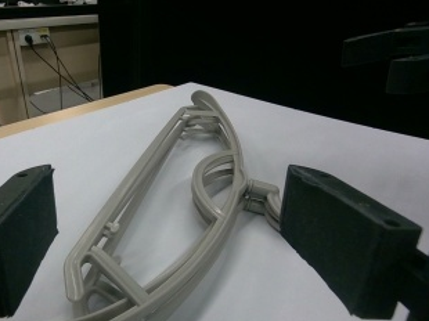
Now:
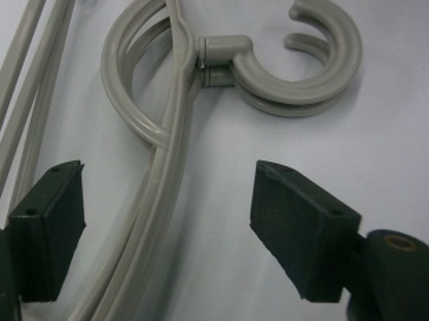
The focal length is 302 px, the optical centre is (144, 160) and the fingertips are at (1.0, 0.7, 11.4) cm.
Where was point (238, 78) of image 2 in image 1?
[268, 208]
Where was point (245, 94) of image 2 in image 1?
[270, 219]
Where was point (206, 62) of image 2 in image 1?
[250, 195]
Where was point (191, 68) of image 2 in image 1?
[242, 193]
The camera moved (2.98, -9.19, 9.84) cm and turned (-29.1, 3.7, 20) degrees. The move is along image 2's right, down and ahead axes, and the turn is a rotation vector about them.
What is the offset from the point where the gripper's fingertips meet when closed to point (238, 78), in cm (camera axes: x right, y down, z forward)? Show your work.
Same point in image 1: (268, 208)
Lens distortion: small
Without the rotation = (268, 208) rotated by (29.1, -3.7, -20) degrees = (237, 7)
Shift in y = 7 - 78 = -71 px
Pixels from centre = 7 - 160 = -153 px
Depth = (focal length * move down - pixels from centre * move ahead) / shift = (302 * (-9.19) - (-153) * 9.84) / (-71) = (-2775.38 - (-1505.52)) / (-71) = -1269.86 / (-71) = 17.9 cm
Right of the camera = (x - centre x) * depth / focal length = (238 - 144) * 17.9 / 302 = 5.6 cm
Down from the camera = (y - centre y) * depth / focal length = (78 - 160) * 17.9 / 302 = -4.9 cm
Offset = (right, down, depth) - fingertips = (5.6, -4.9, 17.9) - (1.0, 0.7, 11.4) = (4.6, -5.6, 6.5) cm
Between the fingers? no
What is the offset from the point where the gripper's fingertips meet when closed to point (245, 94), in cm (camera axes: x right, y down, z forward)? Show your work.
Same point in image 1: (270, 219)
Lens distortion: small
Without the rotation = (270, 219) rotated by (29.1, -3.7, -20) degrees = (241, 18)
Shift in y = 18 - 94 = -76 px
Pixels from centre = 18 - 160 = -142 px
Depth = (focal length * move down - pixels from centre * move ahead) / shift = (302 * (-9.19) - (-142) * 9.84) / (-76) = (-2775.38 - (-1397.28)) / (-76) = -1378.1 / (-76) = 18.1 cm
Right of the camera = (x - centre x) * depth / focal length = (245 - 144) * 18.1 / 302 = 6.1 cm
Down from the camera = (y - centre y) * depth / focal length = (94 - 160) * 18.1 / 302 = -4.0 cm
Offset = (right, down, depth) - fingertips = (6.1, -4.0, 18.1) - (1.0, 0.7, 11.4) = (5.1, -4.7, 6.7) cm
Between the fingers? no
